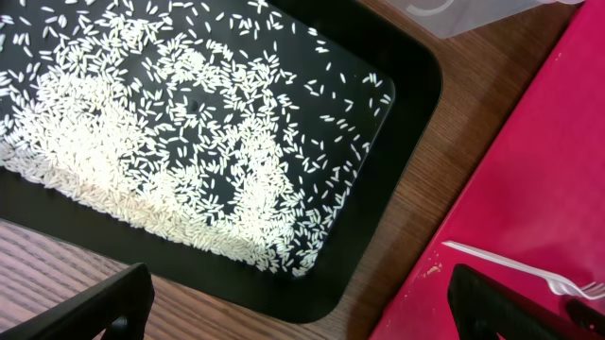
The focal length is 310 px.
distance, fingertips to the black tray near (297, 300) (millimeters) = 123
